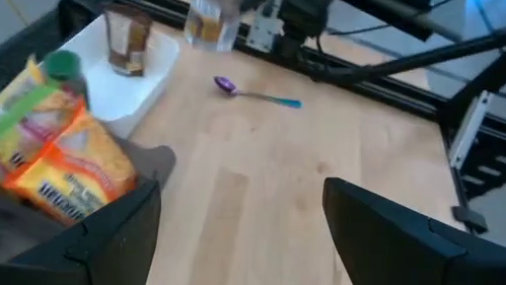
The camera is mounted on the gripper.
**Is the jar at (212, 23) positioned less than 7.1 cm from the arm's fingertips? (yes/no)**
no

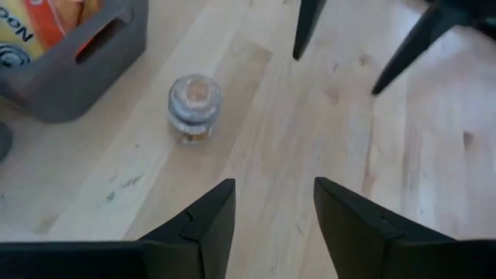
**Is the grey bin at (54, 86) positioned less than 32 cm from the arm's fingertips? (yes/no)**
yes

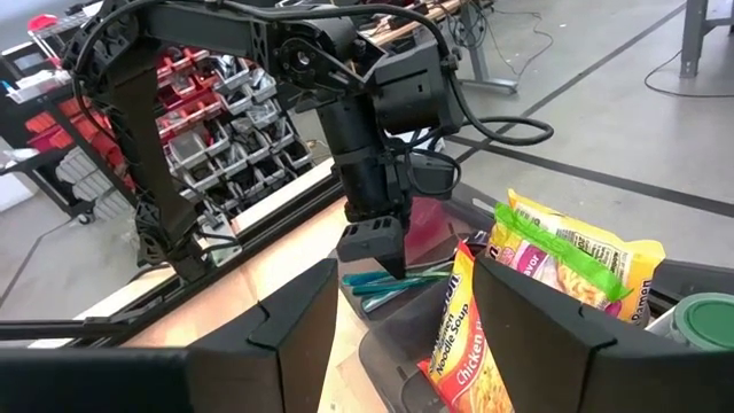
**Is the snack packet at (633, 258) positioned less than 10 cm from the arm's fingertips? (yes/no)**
no

